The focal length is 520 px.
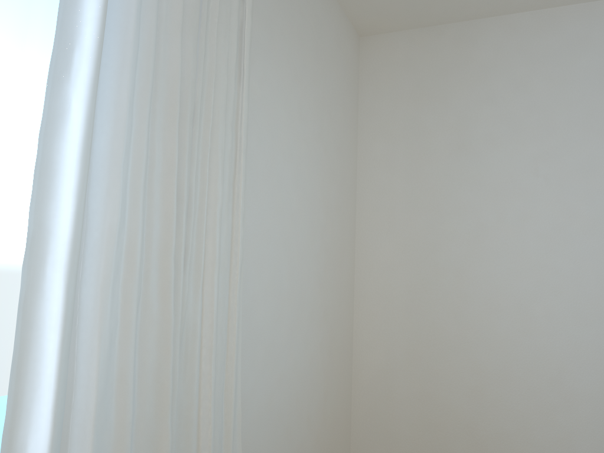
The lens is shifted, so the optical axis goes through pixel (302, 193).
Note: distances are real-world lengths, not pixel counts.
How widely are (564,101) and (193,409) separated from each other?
2307mm

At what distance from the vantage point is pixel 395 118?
2.97 metres

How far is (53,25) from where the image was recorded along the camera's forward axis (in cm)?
117

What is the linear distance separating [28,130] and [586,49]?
8.54 ft

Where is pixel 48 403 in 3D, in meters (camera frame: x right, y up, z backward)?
(-0.45, -0.37, -0.92)

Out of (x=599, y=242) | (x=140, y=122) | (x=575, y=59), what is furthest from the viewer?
(x=575, y=59)

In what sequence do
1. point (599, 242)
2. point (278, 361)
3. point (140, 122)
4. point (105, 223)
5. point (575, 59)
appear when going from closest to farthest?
point (105, 223)
point (140, 122)
point (278, 361)
point (599, 242)
point (575, 59)

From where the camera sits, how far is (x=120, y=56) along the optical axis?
1.13 meters

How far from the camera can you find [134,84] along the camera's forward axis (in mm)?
1153

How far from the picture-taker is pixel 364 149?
9.86 ft

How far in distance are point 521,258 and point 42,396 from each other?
7.43 feet

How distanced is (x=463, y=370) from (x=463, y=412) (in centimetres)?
19

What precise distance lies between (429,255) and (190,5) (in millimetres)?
1883

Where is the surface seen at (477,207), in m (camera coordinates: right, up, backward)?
(0.91, -0.07, -2.71)

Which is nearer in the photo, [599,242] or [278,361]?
[278,361]

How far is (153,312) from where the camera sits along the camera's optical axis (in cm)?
115

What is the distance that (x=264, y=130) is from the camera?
192 centimetres

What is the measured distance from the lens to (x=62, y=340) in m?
0.95

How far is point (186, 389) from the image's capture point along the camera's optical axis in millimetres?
1298

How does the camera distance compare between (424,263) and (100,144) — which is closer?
(100,144)

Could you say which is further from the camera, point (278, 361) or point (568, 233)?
point (568, 233)

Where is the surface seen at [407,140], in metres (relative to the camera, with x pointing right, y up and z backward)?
(0.59, 0.30, -2.92)

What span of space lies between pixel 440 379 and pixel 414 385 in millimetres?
139
